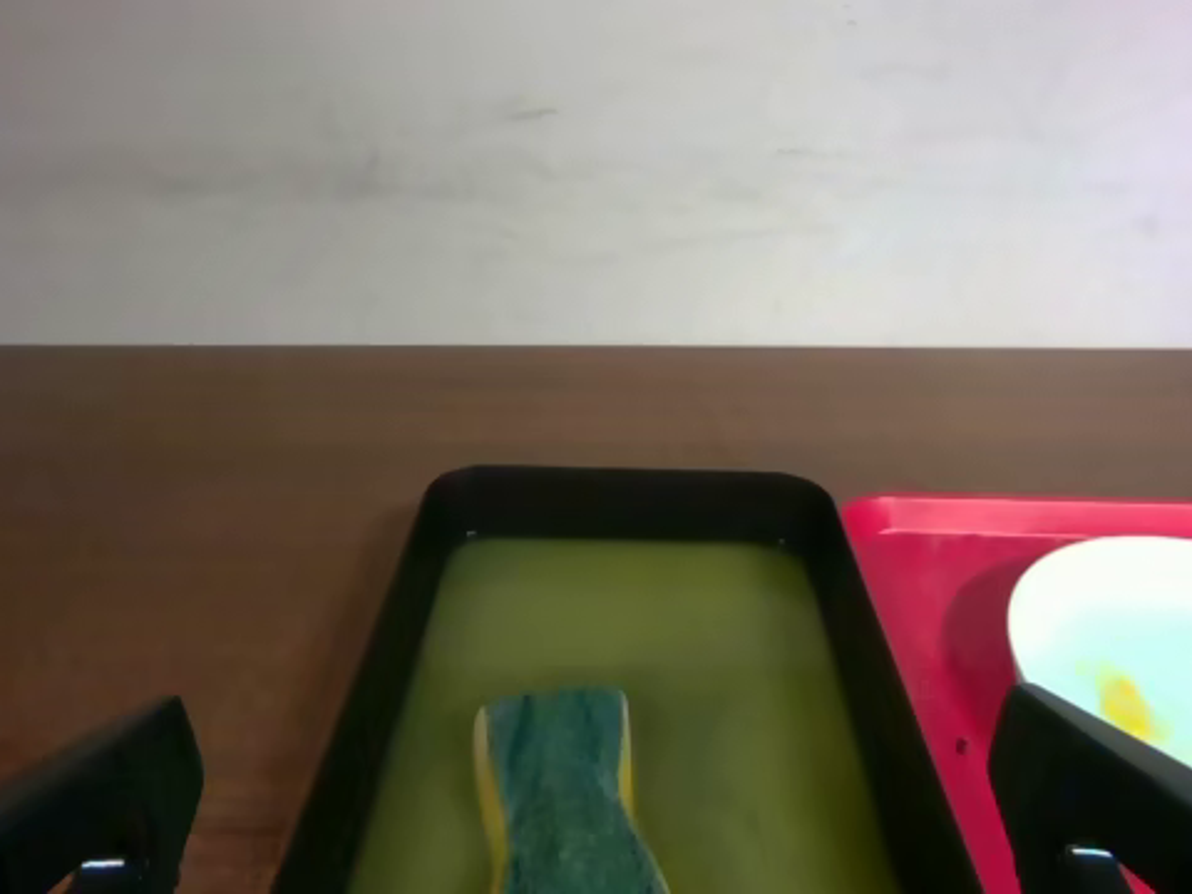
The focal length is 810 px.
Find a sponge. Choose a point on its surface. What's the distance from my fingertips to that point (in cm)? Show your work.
Where the fingertips would meet: at (594, 734), depth ≈ 9.5 cm
Sponge: at (552, 736), depth ≈ 27.2 cm
Ahead = object depth − fingertip depth = 27.2 − 9.5 = 17.7 cm
Right of the fingertips ≈ -1.6 cm
Down from the fingertips ≈ 6.3 cm
Straight-line distance = √(ahead² + right² + down²) = √(17.7² + (-1.6)² + 6.3²) = 18.9 cm
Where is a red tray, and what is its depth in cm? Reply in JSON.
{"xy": [942, 547], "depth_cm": 40.4}
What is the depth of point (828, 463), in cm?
47.8
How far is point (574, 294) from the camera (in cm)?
62.3
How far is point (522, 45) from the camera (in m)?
0.537
